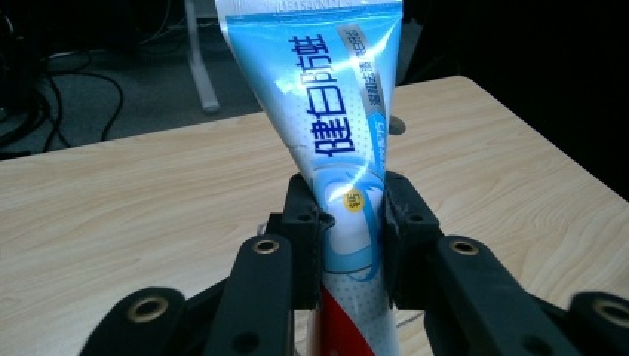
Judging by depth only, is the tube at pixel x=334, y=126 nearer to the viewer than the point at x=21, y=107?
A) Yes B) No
A) Yes
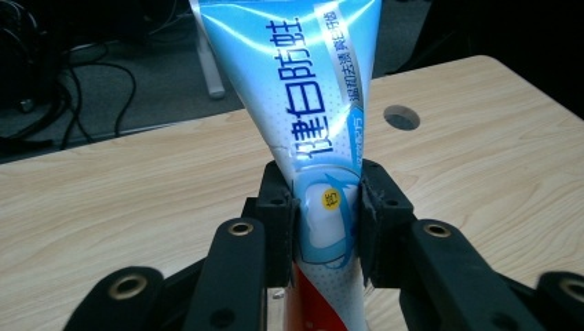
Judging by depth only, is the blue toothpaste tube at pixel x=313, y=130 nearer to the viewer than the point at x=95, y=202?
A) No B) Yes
B) Yes
